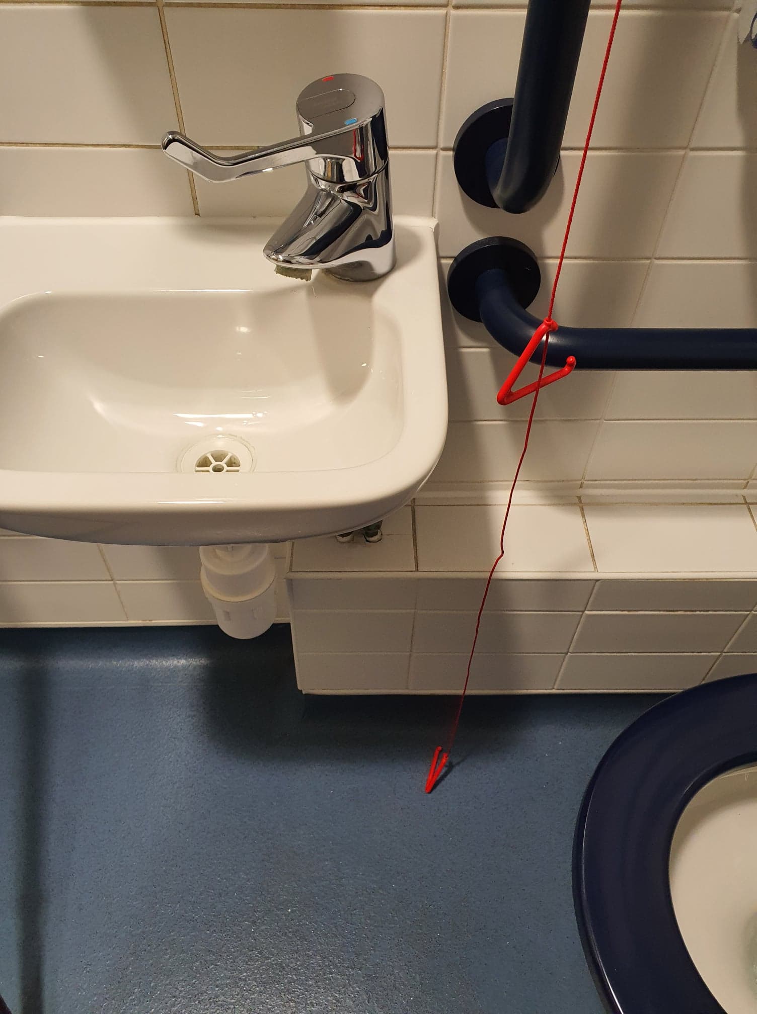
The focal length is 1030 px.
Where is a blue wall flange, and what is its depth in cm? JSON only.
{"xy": [482, 150], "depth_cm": 81.6}
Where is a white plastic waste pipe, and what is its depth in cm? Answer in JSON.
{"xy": [239, 587], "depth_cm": 95.6}
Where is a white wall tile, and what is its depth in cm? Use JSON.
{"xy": [623, 78], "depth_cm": 78.8}
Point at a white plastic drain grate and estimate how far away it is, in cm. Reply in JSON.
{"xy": [218, 455], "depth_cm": 85.4}
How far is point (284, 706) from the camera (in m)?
1.274
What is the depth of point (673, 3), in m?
0.752
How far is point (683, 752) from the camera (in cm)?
88.7
